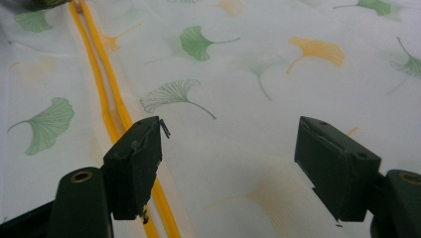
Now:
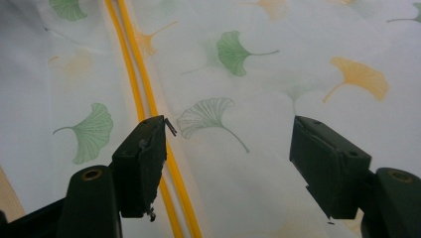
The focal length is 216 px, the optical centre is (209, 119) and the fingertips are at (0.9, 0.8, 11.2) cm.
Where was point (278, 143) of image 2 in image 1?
[246, 111]
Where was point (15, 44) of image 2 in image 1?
out of view
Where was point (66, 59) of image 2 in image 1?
[28, 65]
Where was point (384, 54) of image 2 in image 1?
[336, 31]
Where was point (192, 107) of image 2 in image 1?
[156, 89]
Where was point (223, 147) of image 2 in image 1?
[190, 119]
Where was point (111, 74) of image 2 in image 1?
[75, 72]
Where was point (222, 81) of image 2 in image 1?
[187, 66]
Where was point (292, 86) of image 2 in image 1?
[255, 64]
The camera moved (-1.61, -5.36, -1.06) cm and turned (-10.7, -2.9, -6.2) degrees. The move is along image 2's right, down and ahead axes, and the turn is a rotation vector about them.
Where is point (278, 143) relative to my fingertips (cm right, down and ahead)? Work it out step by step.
Match in image 1: (246, 111)
Lens distortion: small
With the camera's turn undone = (246, 111) rotated by (10.7, 2.9, 6.2) degrees = (261, 74)
Parallax in y = 74 - 143 = -69 px
Pixels from centre = 74 - 119 = -45 px
Depth = (focal length * move down - pixels from centre * move ahead) / parallax = (216 * (-5.36) - (-45) * (-1.06)) / (-69) = (-1157.76 - 47.7) / (-69) = -1205.46 / (-69) = 17.5 cm
Right of the camera = (x - centre x) * depth / focal length = (278 - 209) * 17.5 / 216 = 5.6 cm
Down from the camera = (y - centre y) * depth / focal length = (143 - 119) * 17.5 / 216 = 1.9 cm
Offset = (right, down, depth) - fingertips = (5.6, 1.9, 17.5) - (0.9, 0.8, 11.2) = (4.7, 1.1, 6.3) cm
Would closing now pinch that exact spot? no
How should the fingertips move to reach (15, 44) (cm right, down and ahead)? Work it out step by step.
Match in image 1: out of view, so can't triangulate
Estimated depth ≈ 23.2 cm
Right of the camera ≈ -21.0 cm
Down from the camera ≈ -8.2 cm
Offset = (right, down, depth) - fingertips = (-21.0, -8.2, 23.2) - (0.9, 0.8, 11.2) = (-21.9, -9.0, 12.0) cm
Would closing now pinch that exact spot? no
